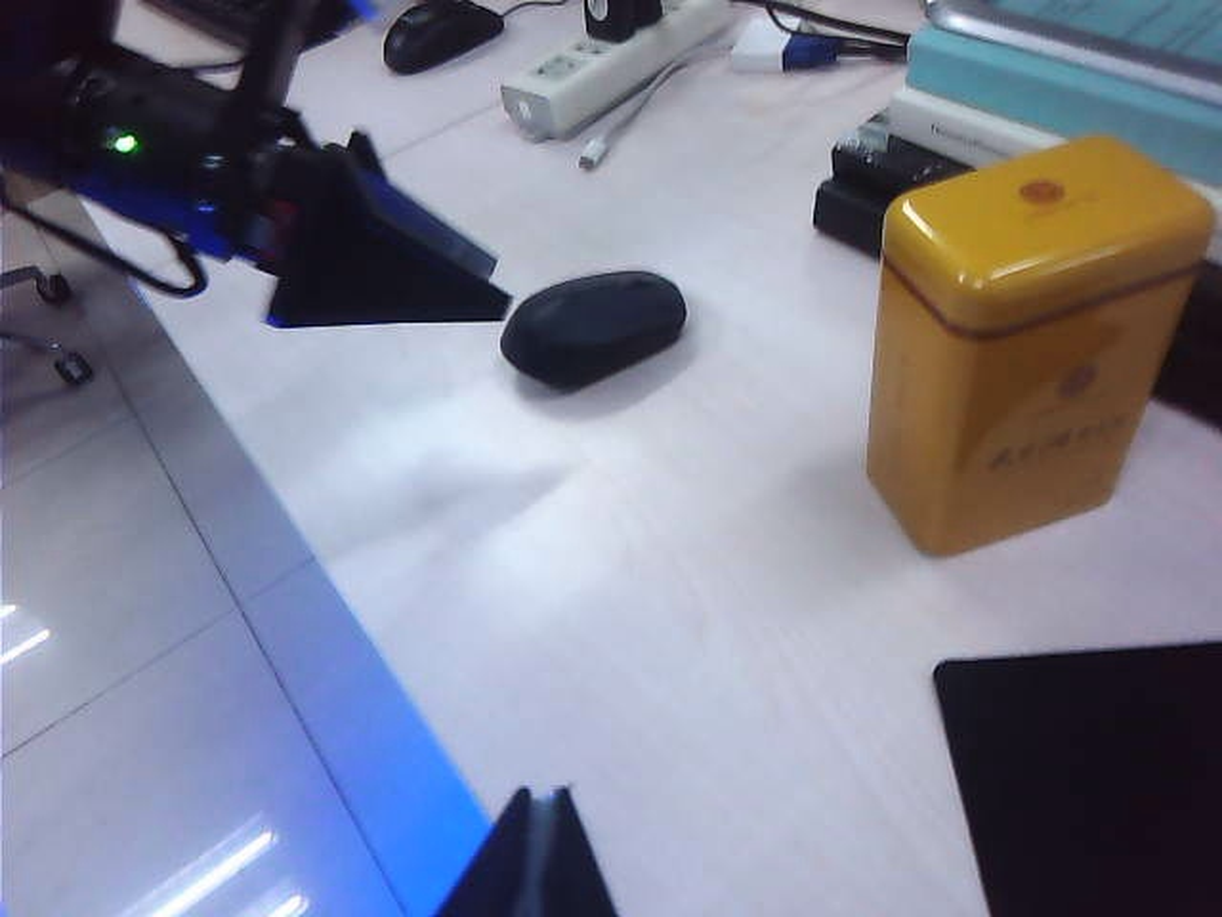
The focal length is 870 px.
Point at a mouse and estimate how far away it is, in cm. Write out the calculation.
Position in the image: (583, 329)
Edges: (510, 360), (676, 289)
Size in pixels = √((676 − 510)² + (360 − 289)²) = 181 px
Actual size ≈ 9.4 cm
Depth = focal length × actual size ÷ size in pixels = 870 × 9.4 ÷ 181 = 45.2 cm
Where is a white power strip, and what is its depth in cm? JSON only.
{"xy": [587, 75], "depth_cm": 61.4}
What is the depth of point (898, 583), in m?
0.34
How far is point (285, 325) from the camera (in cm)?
29.2
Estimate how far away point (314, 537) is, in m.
0.40
